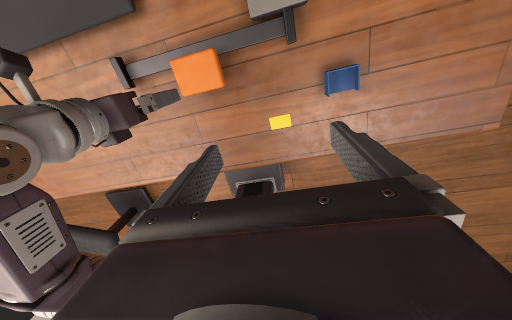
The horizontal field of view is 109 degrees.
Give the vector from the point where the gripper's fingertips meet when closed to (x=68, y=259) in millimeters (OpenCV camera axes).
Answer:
(-262, 145, 56)

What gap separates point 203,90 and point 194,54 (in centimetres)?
8.1

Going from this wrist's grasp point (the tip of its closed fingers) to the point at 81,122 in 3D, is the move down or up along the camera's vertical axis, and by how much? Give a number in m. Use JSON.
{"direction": "up", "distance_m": 0.030}

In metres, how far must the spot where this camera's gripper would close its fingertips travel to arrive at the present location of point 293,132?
0.401

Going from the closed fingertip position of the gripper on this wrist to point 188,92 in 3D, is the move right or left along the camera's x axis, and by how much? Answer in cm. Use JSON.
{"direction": "left", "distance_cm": 19.3}

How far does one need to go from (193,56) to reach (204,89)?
7.6 cm

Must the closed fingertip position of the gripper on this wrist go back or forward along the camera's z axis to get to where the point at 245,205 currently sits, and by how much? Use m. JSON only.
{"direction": "back", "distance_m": 0.111}

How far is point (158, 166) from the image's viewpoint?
26.58 inches

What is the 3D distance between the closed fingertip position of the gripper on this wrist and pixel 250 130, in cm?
40.2

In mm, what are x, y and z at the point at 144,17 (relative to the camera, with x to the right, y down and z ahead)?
(-283, -361, 466)

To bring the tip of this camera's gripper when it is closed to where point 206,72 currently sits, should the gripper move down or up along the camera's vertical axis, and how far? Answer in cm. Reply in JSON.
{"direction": "up", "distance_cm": 20.1}

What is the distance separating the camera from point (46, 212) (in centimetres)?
20.6

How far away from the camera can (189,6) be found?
44.6cm

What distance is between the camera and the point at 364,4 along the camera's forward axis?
1.359 ft

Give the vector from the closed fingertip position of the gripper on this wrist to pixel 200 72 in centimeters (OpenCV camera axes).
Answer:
(-15.4, -20.1, 27.0)

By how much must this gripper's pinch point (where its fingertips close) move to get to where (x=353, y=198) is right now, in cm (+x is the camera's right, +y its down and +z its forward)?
(1.7, 2.8, -12.1)

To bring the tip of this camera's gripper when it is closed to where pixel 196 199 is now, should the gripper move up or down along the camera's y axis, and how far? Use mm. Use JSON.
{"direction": "down", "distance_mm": 44}

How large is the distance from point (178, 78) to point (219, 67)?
0.360ft

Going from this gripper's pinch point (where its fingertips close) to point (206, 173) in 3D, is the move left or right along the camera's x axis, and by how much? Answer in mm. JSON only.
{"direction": "left", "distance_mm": 59}

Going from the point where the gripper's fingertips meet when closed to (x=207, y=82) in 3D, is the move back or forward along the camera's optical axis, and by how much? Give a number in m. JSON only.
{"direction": "forward", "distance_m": 0.279}
